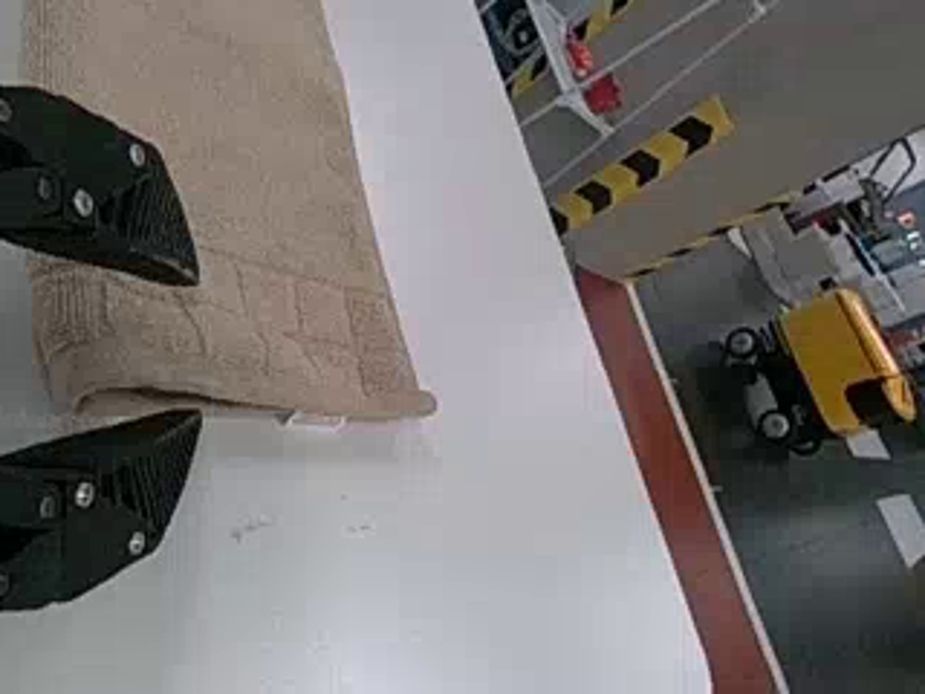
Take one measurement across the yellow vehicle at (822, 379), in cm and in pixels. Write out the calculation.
Actual size ≈ 74.5 cm
Opposite edges: (794, 309), (844, 435)
Size in the image = √((844 - 794)² + (435 - 309)²) = 136 px
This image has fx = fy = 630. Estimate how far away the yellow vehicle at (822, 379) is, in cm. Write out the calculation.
Distance = focal length · actual size / size in the image = 630 · 74.5 / 136 = 345.1 cm
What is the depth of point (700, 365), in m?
3.483
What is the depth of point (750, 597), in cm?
259.3
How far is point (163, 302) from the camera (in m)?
0.225
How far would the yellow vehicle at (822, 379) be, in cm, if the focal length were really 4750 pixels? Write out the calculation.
Distance = focal length · actual size / size in the image = 4750 · 74.5 / 136 = 2602.0 cm
